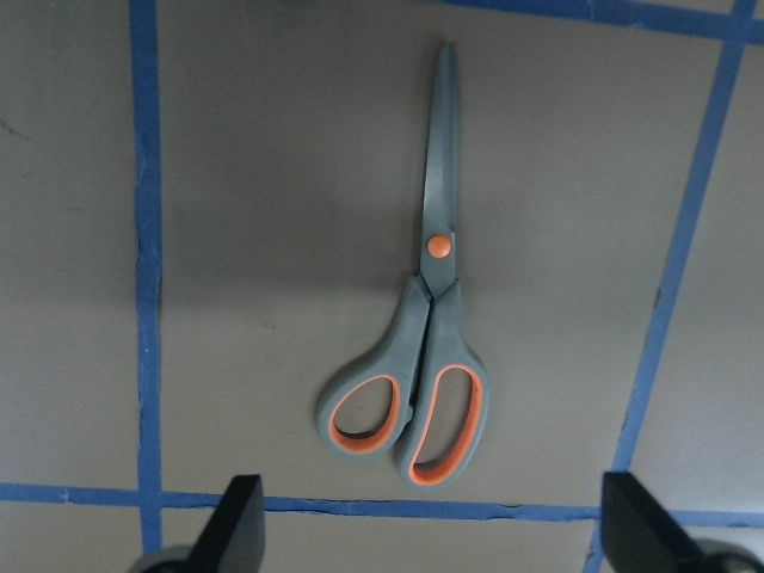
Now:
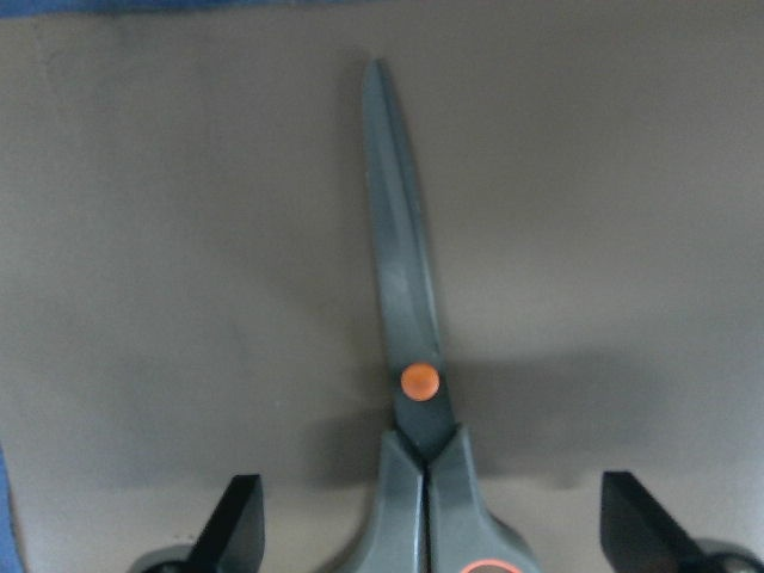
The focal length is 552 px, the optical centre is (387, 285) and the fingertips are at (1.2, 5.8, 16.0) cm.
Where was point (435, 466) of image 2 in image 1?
[438, 302]
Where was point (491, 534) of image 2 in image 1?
[463, 349]
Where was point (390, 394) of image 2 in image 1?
[419, 251]
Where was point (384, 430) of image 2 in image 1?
[411, 273]
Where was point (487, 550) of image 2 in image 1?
[459, 359]
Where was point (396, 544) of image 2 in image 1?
[406, 346]
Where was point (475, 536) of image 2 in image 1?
[454, 349]
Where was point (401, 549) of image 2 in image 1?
[408, 350]
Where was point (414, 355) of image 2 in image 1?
[439, 228]
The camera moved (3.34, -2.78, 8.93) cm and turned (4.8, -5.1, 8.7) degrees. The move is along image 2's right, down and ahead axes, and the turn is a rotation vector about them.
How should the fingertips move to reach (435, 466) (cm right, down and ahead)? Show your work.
Match in image 1: (438, 302)
Lens distortion: small
Without the rotation = (438, 302) rotated by (-4.8, 5.1, -8.7) degrees = (494, 337)
Disparity in y = 337 - 466 = -129 px
Pixels from centre = 337 - 285 = 52 px
Depth = (focal length × move down - pixels from centre × move ahead) / disparity = (552 × (-2.78) - 52 × 8.93) / (-129) = (-1534.56 - 464.36) / (-129) = -1998.92 / (-129) = 15.5 cm
Right of the camera = (x - centre x) × depth / focal length = (435 - 387) × 15.5 / 552 = 1.3 cm
Down from the camera = (y - centre y) × depth / focal length = (466 - 285) × 15.5 / 552 = 5.1 cm
Offset = (right, down, depth) - fingertips = (1.3, 5.1, 15.5) - (1.2, 5.8, 16.0) = (0.1, -0.7, -0.5) cm
Between the fingers? yes
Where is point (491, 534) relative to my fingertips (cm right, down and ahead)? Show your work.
Match in image 1: (463, 349)
Lens distortion: small
Without the rotation = (463, 349) rotated by (-4.8, 5.1, -8.7) degrees = (528, 381)
Disparity in y = 381 - 534 = -153 px
Pixels from centre = 381 - 285 = 96 px
Depth = (focal length × move down - pixels from centre × move ahead) / disparity = (552 × (-2.78) - 96 × 8.93) / (-153) = (-1534.56 - 857.28) / (-153) = -2391.84 / (-153) = 15.6 cm
Right of the camera = (x - centre x) × depth / focal length = (491 - 387) × 15.6 / 552 = 2.9 cm
Down from the camera = (y - centre y) × depth / focal length = (534 - 285) × 15.6 / 552 = 7.0 cm
Offset = (right, down, depth) - fingertips = (2.9, 7.0, 15.6) - (1.2, 5.8, 16.0) = (1.7, 1.2, -0.4) cm
Between the fingers? maybe
